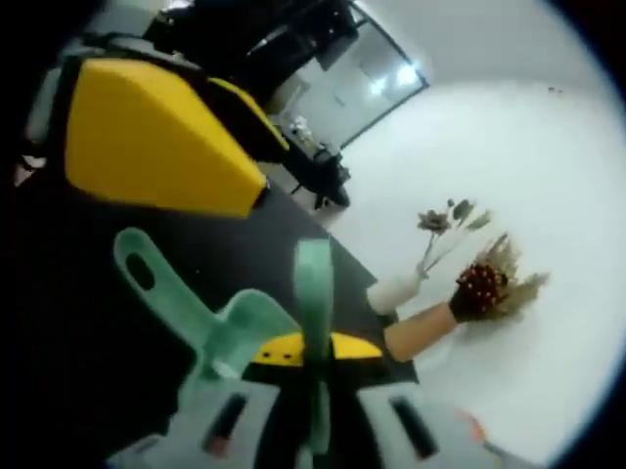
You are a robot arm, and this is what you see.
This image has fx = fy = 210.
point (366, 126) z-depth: 2026 millimetres
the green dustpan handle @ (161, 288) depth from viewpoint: 87 millimetres
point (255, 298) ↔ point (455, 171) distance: 902 millimetres
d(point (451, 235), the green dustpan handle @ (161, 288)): 451 millimetres
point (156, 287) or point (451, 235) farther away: point (451, 235)
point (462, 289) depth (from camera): 305 millimetres
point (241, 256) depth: 208 millimetres
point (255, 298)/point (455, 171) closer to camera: point (255, 298)
